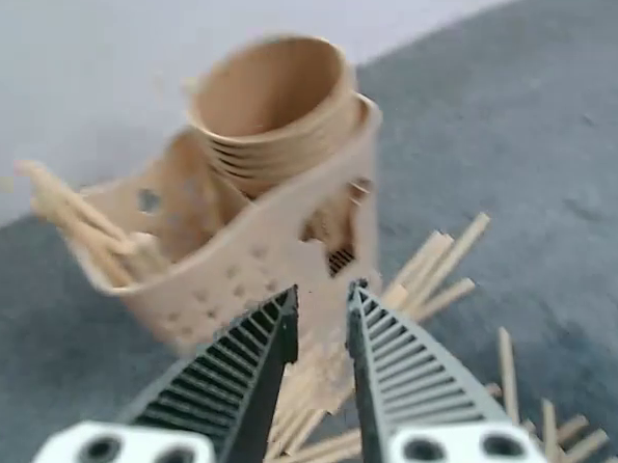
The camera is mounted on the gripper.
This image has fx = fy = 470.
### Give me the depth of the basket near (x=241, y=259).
around 0.207 meters

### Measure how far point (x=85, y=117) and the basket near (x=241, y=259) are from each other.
around 0.303 meters

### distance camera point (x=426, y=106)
around 0.466 meters

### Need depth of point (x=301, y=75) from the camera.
around 0.243 meters

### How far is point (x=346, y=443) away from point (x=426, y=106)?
around 0.327 meters

